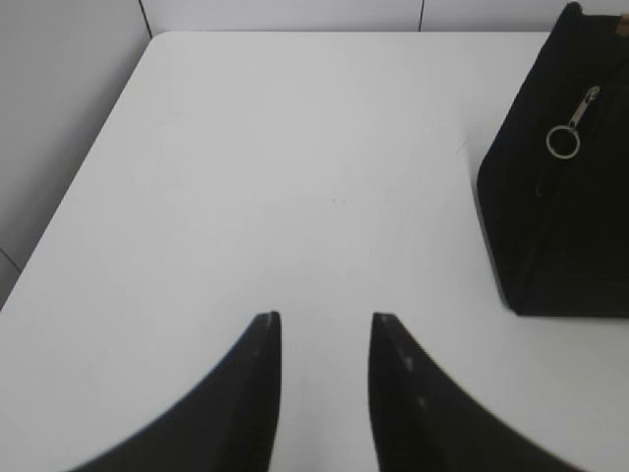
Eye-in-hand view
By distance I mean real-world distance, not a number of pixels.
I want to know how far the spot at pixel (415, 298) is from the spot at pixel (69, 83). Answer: 37.4 centimeters.
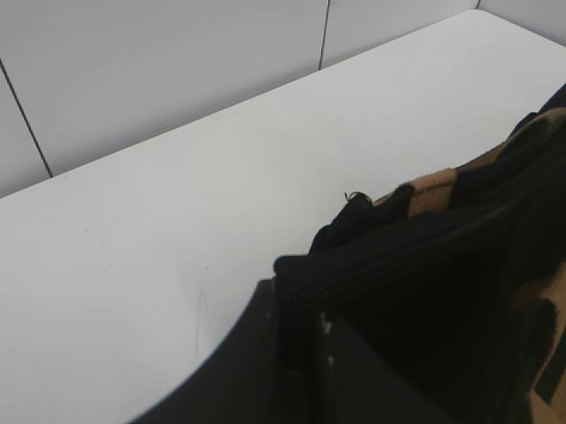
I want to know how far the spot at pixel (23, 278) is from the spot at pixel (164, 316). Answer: 12.5 centimeters.
